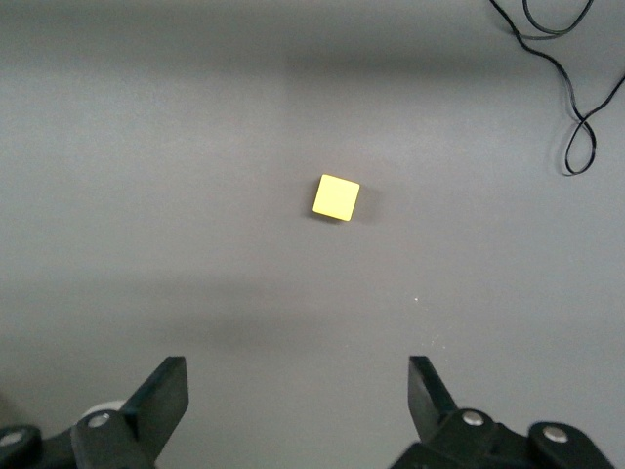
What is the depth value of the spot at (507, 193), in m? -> about 0.527 metres
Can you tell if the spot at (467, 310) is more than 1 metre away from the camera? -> no
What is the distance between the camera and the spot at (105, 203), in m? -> about 0.554 metres
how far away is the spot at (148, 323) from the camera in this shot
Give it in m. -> about 0.579 metres
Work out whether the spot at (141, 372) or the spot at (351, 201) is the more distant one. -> the spot at (141, 372)
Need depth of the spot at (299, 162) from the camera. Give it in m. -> about 0.533 metres
